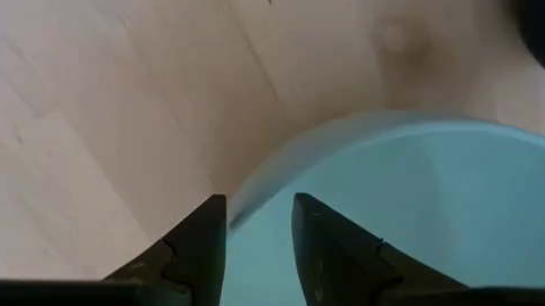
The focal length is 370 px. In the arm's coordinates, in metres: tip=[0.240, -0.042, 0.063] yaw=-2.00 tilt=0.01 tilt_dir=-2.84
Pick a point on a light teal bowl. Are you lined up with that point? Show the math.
Light teal bowl: pixel (463, 187)
Where the gripper would land: (247, 128)
Error right in the image ≈ 0.099 m
Error up in the image ≈ -0.022 m
Image right, in the arm's axes = (cos(yaw), sin(yaw)) = (cos(-2.00), sin(-2.00)) = (-0.416, -0.909)
Image up, in the arm's axes = (-sin(yaw), cos(yaw)) = (0.909, -0.416)
Move = error right * image right + error up * image up = 0.099 * (-0.416, -0.909) + (-0.022) * (0.909, -0.416) = (-0.061, -0.081) m
Goal = tip + move = (0.240, -0.042) + (-0.061, -0.081) = (0.179, -0.123) m
Distance to move = sqrt((-0.061)^2 + (-0.081)^2) = 0.101 m
Lined up (within 0.02 m)? 0.101 >= 0.02, so no
